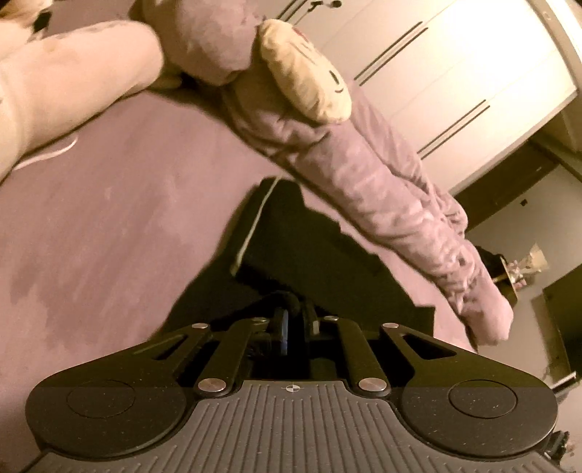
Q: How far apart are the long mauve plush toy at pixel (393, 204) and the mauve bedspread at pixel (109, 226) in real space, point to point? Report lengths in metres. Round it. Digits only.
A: 0.64
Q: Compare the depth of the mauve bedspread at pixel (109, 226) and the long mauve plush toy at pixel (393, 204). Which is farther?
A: long mauve plush toy
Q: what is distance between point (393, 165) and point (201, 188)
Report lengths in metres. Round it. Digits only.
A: 0.74
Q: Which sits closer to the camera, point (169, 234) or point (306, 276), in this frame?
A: point (169, 234)
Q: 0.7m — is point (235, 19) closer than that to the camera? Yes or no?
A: yes
